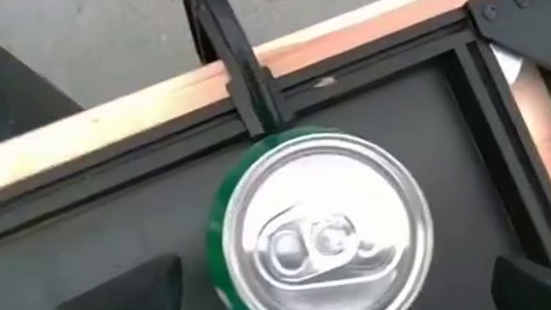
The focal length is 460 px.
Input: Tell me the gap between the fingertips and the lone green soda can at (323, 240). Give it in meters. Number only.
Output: 0.011
